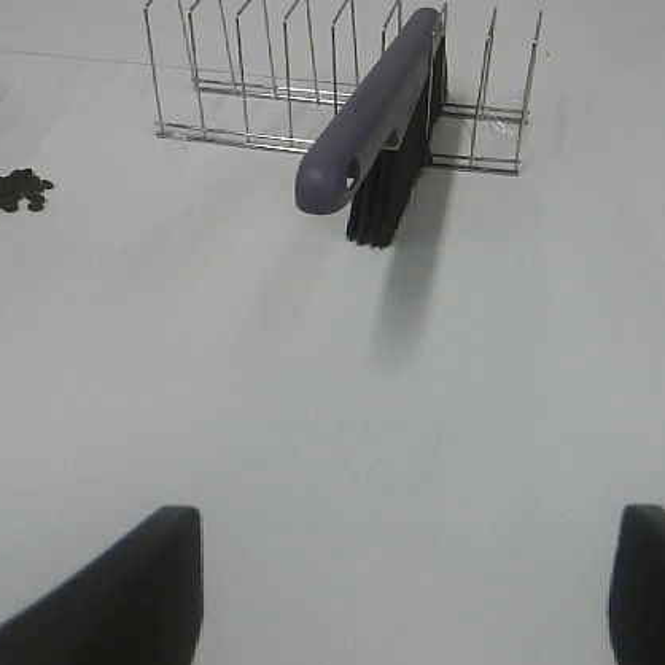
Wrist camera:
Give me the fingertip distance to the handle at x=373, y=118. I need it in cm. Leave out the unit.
37.2
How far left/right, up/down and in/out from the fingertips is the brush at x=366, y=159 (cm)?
left 1.5; up 1.7; forward 33.7
